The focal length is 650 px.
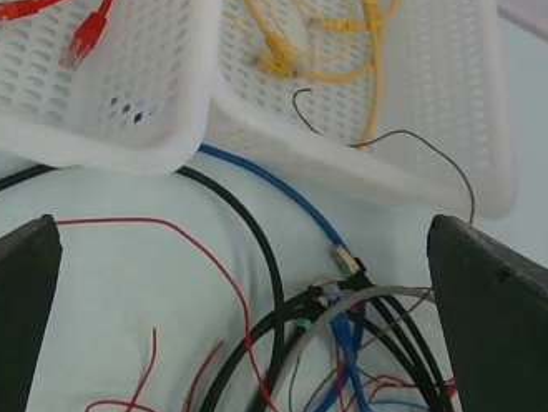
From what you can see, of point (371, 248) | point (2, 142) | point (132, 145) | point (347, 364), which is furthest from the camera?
point (371, 248)

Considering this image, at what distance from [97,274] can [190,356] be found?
76mm

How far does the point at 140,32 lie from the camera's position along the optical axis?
376mm

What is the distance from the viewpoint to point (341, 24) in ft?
1.790

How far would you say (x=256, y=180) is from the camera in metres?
0.468

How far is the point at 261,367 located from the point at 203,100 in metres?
0.187

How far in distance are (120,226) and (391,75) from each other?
0.293 m

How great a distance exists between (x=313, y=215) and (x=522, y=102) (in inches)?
14.39

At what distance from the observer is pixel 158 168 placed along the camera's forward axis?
0.977 feet

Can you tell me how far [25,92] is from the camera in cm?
37.5

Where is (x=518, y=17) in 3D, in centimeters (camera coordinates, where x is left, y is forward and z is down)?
(-30.5, 80.0, -23.5)

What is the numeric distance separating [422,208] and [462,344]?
1.465 feet

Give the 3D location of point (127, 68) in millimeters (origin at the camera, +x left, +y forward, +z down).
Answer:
(86, 373, -80)

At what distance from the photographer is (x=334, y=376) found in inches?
17.99

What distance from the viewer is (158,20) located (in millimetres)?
367

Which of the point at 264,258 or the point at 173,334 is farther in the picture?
the point at 264,258

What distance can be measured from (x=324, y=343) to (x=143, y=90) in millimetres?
220

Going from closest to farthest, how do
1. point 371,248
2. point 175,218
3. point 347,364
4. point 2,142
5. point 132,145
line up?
point 2,142
point 132,145
point 175,218
point 347,364
point 371,248

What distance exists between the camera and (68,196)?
0.380 m

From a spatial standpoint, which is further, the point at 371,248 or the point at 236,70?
the point at 371,248

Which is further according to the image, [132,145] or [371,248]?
[371,248]

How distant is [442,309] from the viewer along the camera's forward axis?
0.144 m

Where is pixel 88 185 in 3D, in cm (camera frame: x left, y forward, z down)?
(11.2, 39.0, -1.3)
